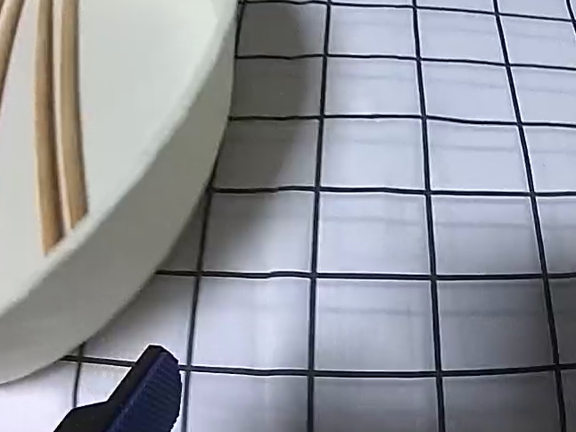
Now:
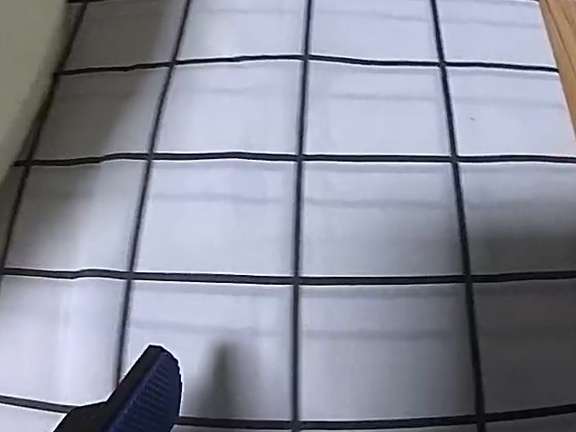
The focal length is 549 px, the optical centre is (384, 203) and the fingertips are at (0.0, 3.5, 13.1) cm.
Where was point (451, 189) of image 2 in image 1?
[531, 215]
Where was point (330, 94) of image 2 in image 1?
[442, 145]
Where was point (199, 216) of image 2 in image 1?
[361, 233]
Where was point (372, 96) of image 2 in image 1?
[472, 147]
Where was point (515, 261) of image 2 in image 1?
out of view
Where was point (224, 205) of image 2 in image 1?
[379, 225]
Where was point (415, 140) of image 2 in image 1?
[504, 180]
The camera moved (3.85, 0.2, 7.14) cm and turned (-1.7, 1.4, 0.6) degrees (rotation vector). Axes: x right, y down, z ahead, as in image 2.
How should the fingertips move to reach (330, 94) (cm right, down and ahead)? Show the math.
Same point in image 1: (442, 145)
Lens distortion: small
Corrected for the turn = (442, 145) rotated by (1.7, -1.4, -0.6) degrees = (428, 128)
Disparity in x = 428 - 330 = 98 px
Pixels from centre = 428 - 384 = 44 px
Depth = (focal length * move right - pixels from centre * move ahead) / disparity = (549 * 3.85 - 44 * 7.14) / 98 = (2113.65 - 314.16) / 98 = 1799.49 / 98 = 18.4 cm
Right of the camera = (x - centre x) * depth / focal length = (330 - 384) * 18.4 / 549 = -1.8 cm
Down from the camera = (y - centre y) * depth / focal length = (94 - 203) * 18.4 / 549 = -3.7 cm
Offset = (right, down, depth) - fingertips = (-1.8, -3.7, 18.4) - (0.0, 3.5, 13.1) = (-1.8, -7.2, 5.3) cm
Would closing now pinch that exact spot? no
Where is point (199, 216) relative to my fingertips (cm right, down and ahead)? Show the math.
Same point in image 1: (361, 233)
Lens distortion: small
Corrected for the turn = (361, 233) rotated by (1.7, -1.4, -0.6) degrees = (348, 217)
Disparity in x = 348 - 199 = 149 px
Pixels from centre = 348 - 384 = -36 px
Depth = (focal length * move right - pixels from centre * move ahead) / disparity = (549 * 3.85 - (-36) * 7.14) / 149 = (2113.65 - (-257.04)) / 149 = 2370.69 / 149 = 15.9 cm
Right of the camera: about -5.6 cm
Down from the camera: about 0.4 cm
Offset = (right, down, depth) - fingertips = (-5.6, 0.4, 15.9) - (0.0, 3.5, 13.1) = (-5.6, -3.1, 2.8) cm
Would closing now pinch that exact spot? no
